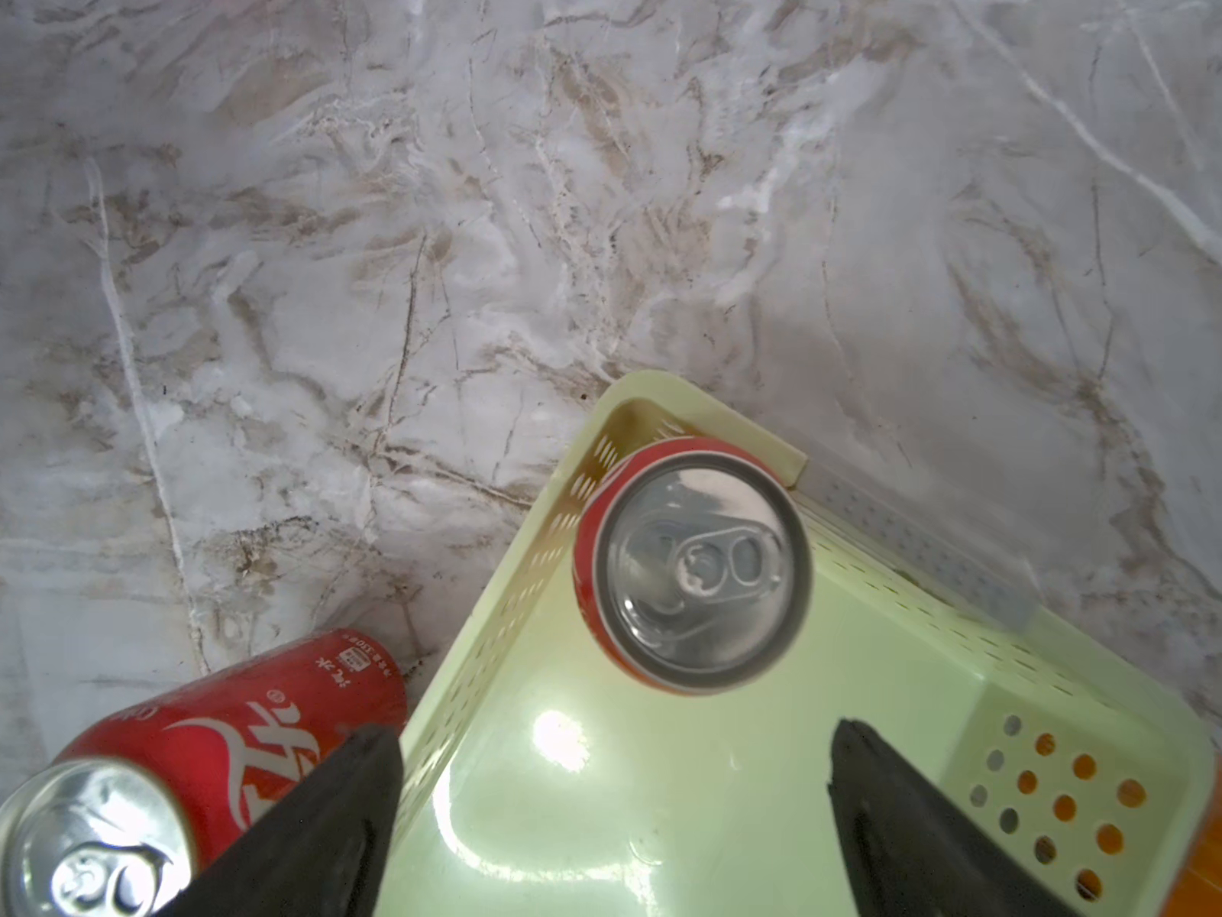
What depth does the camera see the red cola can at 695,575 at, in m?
0.13 m
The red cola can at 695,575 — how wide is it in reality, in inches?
2 in
